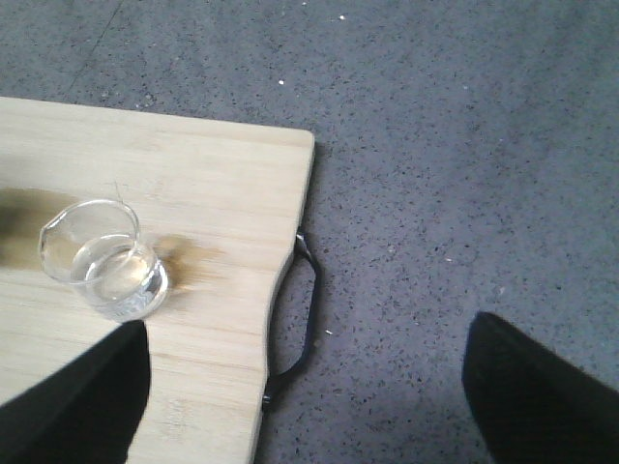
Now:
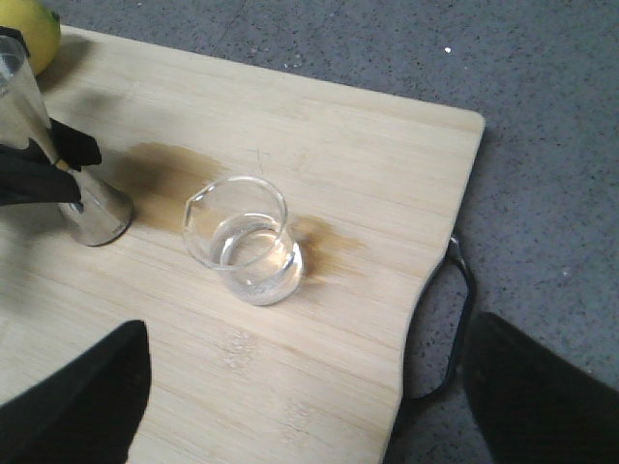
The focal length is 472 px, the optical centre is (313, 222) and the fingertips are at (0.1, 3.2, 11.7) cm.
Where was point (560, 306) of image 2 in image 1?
[389, 277]
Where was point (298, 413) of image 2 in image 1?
[175, 410]
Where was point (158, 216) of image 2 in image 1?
[18, 256]
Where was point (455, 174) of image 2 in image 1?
[294, 182]
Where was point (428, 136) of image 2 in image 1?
[270, 154]
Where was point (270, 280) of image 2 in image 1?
[135, 295]
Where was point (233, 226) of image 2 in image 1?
[95, 252]
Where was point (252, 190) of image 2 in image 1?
[105, 213]
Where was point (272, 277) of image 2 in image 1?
[137, 292]
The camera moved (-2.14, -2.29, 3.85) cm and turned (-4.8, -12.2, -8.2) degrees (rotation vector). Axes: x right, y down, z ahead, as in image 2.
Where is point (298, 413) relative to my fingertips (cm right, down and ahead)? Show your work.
Same point in image 1: (175, 410)
Lens distortion: small
Without the rotation = (175, 410) rotated by (4.8, 12.2, 8.2) degrees = (261, 346)
Parallax in y = 346 - 413 = -67 px
Pixels from centre = 346 - 222 = 124 px
Depth = (focal length * move down - pixels from centre * move ahead) / parallax = (472 * (-2.29) - 124 * 3.85) / (-67) = (-1080.88 - 477.4) / (-67) = -1558.28 / (-67) = 23.3 cm
Right of the camera = (x - centre x) * depth / focal length = (298 - 313) * 23.3 / 472 = -0.7 cm
Down from the camera = (y - centre y) * depth / focal length = (413 - 222) * 23.3 / 472 = 9.4 cm
From the fingertips = (right, down, depth) - fingertips = (-0.7, 9.4, 23.3) - (0.1, 3.2, 11.7) = (-0.8, 6.2, 11.6) cm
If I closed now, would that point be between the fingertips? no
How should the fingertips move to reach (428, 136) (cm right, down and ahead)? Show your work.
Same point in image 1: (270, 154)
Lens distortion: small
Without the rotation = (270, 154) rotated by (4.8, 12.2, 8.2) degrees = (384, 114)
Parallax in x = 384 - 428 = -44 px
Pixels from centre = 384 - 313 = 71 px
Depth = (focal length * move right - pixels from centre * move ahead) / parallax = (472 * (-2.14) - 71 * 3.85) / (-44) = (-1010.08 - 273.35) / (-44) = -1283.43 / (-44) = 29.2 cm
Right of the camera = (x - centre x) * depth / focal length = (428 - 313) * 29.2 / 472 = 7.1 cm
Down from the camera = (y - centre y) * depth / focal length = (136 - 222) * 29.2 / 472 = -5.3 cm
From the fingertips = (right, down, depth) - fingertips = (7.1, -5.3, 29.2) - (0.1, 3.2, 11.7) = (7.0, -8.5, 17.5) cm
If I closed now, would that point be between the fingertips? no
